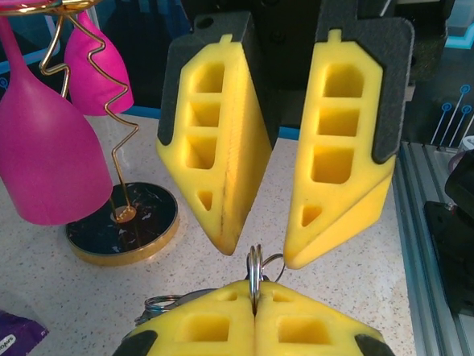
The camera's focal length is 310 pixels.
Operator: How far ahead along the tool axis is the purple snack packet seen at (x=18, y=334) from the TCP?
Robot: Roughly 140 millimeters.
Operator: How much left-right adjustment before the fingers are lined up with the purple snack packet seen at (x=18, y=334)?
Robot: 241 millimeters left, approximately.
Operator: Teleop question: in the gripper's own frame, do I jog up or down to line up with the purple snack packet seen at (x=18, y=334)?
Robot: It's down in the gripper's frame.
